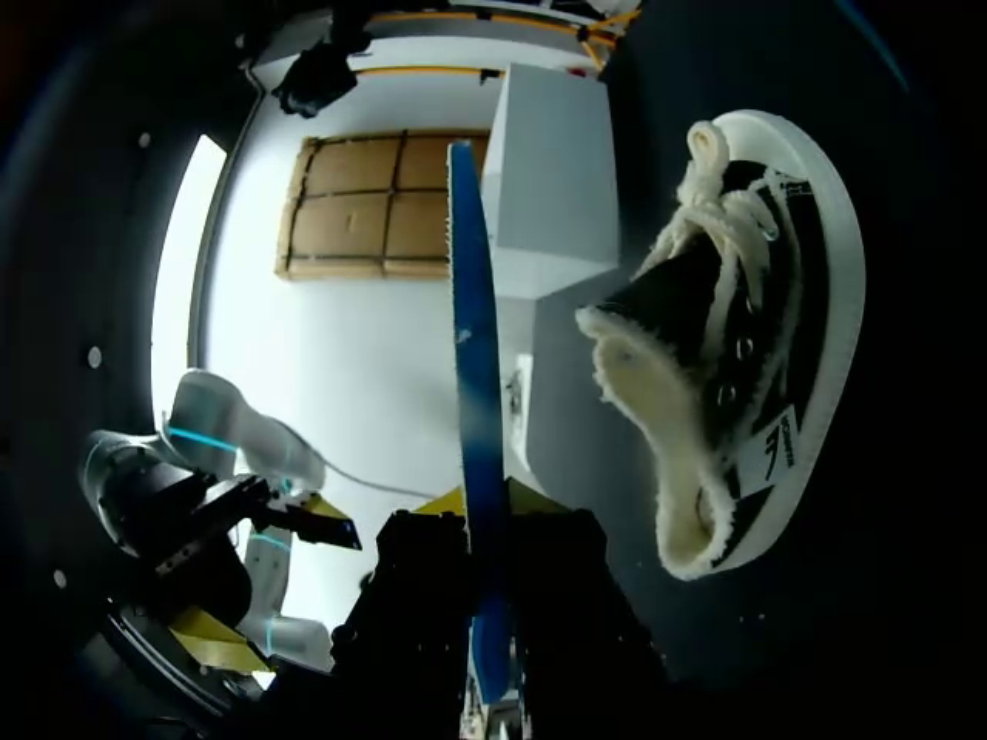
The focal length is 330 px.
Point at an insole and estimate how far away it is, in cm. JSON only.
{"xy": [471, 309], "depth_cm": 7.9}
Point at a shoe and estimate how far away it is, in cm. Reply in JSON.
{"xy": [741, 355], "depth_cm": 8.9}
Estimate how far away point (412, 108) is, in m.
1.412
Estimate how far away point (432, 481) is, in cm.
158.6
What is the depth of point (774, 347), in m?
0.087
